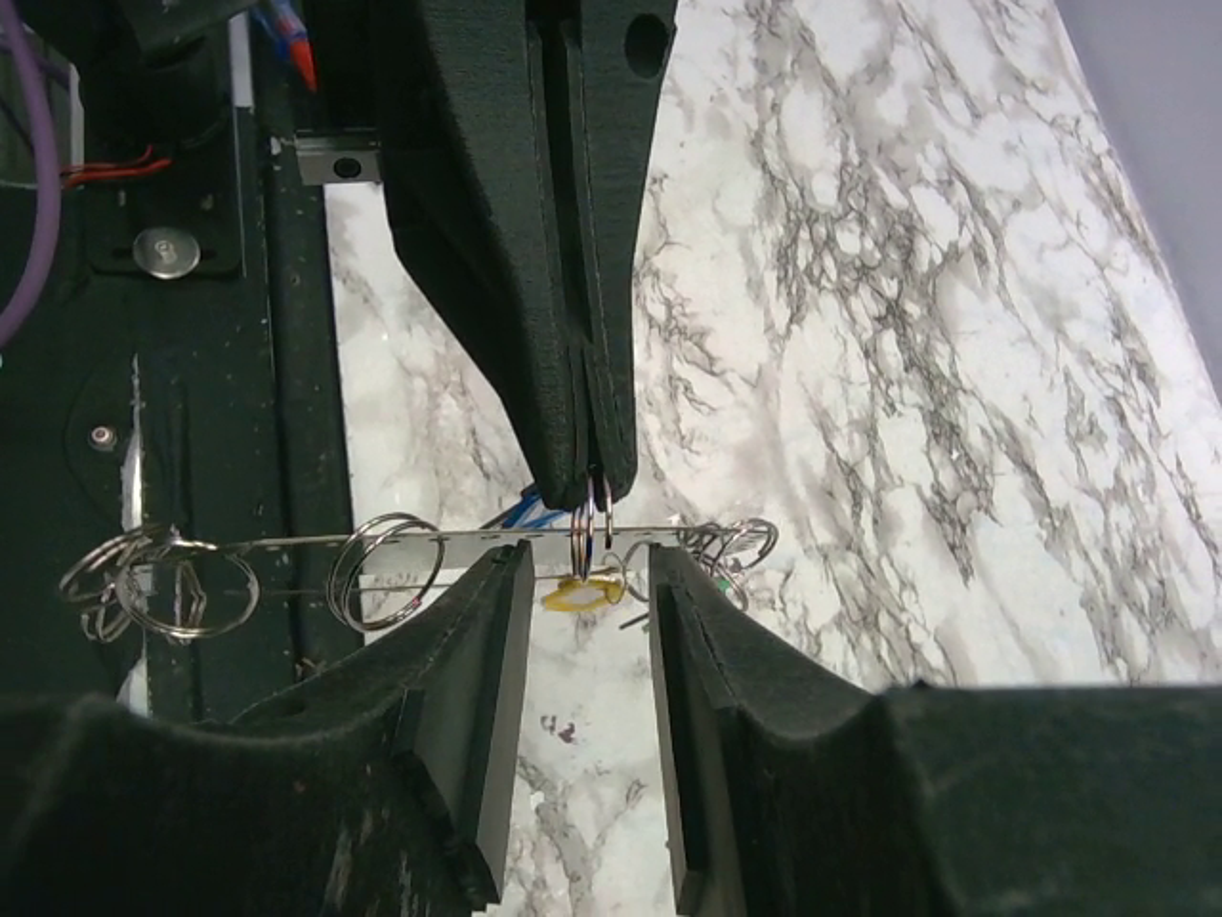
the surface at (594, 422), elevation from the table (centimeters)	26.6
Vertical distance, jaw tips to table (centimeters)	24.9
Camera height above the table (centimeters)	39.1
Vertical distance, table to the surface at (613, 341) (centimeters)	27.5
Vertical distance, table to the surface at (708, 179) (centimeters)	0.0
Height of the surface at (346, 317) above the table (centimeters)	0.0
